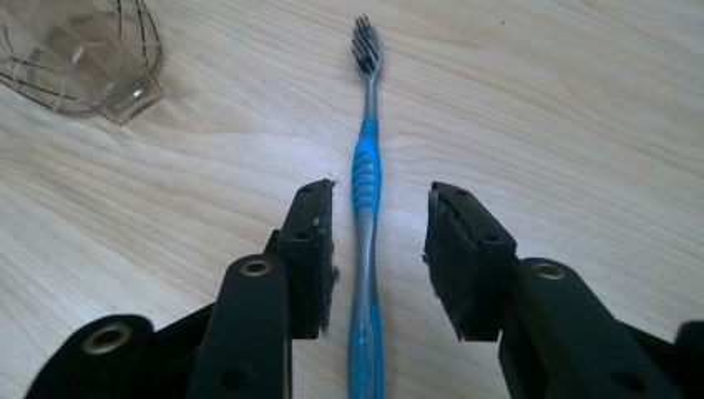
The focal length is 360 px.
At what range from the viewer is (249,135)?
0.171 m

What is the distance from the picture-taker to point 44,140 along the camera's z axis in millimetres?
169

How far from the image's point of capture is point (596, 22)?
0.202 m

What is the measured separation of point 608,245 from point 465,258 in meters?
0.114

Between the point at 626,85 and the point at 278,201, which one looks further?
the point at 626,85

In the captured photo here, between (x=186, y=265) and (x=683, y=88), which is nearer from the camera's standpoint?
(x=186, y=265)

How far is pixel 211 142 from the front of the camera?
0.557 feet

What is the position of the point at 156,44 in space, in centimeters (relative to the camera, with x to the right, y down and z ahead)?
(-10.2, -8.1, 18.8)

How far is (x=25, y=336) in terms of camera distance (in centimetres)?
13.7

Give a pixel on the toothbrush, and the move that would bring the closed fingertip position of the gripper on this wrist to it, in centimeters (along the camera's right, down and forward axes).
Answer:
(364, 195), offset (-0.3, -0.8, 3.6)

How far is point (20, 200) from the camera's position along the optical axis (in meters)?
0.158

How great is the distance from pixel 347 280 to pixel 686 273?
14.0cm

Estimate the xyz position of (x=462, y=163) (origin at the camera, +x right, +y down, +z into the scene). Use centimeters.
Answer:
(5.1, -1.6, 16.7)

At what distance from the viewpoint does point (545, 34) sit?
198 millimetres

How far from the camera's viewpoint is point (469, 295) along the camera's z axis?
0.250 feet

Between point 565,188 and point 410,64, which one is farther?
point 410,64

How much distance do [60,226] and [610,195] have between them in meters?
0.242

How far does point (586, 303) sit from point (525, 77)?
0.157 metres
